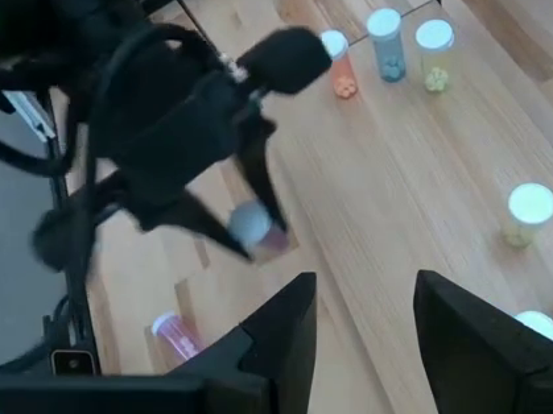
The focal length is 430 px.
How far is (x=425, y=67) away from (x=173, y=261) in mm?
302

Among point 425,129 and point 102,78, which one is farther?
point 425,129

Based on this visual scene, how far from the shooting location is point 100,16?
200 millimetres

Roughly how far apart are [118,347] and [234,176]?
205mm

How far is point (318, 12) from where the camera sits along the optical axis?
501 millimetres

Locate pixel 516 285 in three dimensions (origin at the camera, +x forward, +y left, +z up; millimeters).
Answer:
(280, -168, -55)

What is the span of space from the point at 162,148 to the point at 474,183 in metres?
0.240

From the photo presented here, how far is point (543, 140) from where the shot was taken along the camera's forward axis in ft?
1.008

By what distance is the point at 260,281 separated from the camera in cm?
40.5

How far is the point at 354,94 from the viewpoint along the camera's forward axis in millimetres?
387

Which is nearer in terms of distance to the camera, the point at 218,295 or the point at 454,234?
the point at 454,234

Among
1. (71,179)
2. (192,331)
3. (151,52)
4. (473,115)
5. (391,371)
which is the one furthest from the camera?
(71,179)

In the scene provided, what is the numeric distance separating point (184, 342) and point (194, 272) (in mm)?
68

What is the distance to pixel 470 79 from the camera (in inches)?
13.73

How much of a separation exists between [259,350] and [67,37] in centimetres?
18.6

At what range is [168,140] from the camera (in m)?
0.181

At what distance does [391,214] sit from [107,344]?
12.19 inches

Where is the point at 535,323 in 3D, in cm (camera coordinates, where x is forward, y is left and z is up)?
(21.5, -14.1, -6.4)

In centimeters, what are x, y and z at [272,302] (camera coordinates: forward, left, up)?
(8.7, 0.1, -1.9)

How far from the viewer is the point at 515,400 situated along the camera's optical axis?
55 mm

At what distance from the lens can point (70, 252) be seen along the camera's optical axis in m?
0.226

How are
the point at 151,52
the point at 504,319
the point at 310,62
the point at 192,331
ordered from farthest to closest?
the point at 192,331 > the point at 310,62 > the point at 151,52 > the point at 504,319

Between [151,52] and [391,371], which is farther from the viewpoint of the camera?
[391,371]
